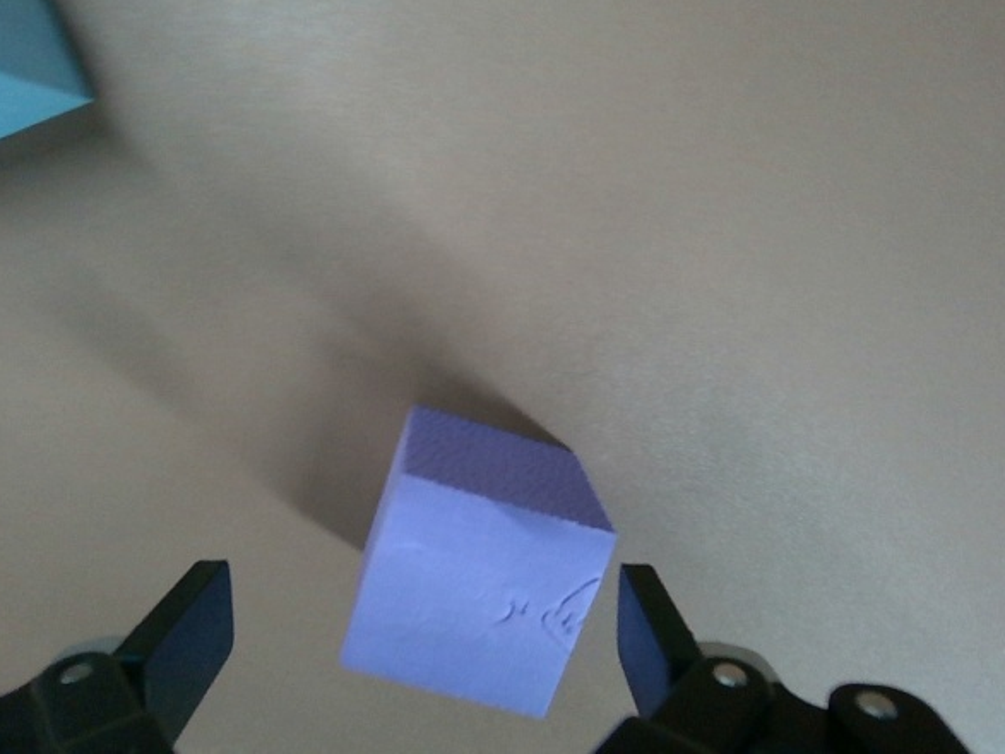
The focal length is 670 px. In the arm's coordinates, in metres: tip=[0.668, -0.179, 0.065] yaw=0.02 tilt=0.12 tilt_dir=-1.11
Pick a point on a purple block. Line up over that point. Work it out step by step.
Purple block: pixel (492, 538)
Spot straight below the gripper: (424, 577)
Error right in the image ≈ 0.018 m
Error up in the image ≈ 0.010 m
Image right, in the arm's axes = (cos(yaw), sin(yaw)) = (cos(0.02), sin(0.02)) = (1.000, 0.020)
Image up, in the arm's axes = (-sin(yaw), cos(yaw)) = (-0.020, 1.000)
Move = error right × image right + error up × image up = 0.018 × (1.000, 0.020) + 0.010 × (-0.020, 1.000) = (0.018, 0.010) m
Goal = tip + move = (0.668, -0.179) + (0.018, 0.010) = (0.686, -0.169) m
Length of the move = √(0.018² + 0.010²) = 0.021 m
Lined up before the move (within 0.02 m)? 0.021 ≥ 0.02, so no
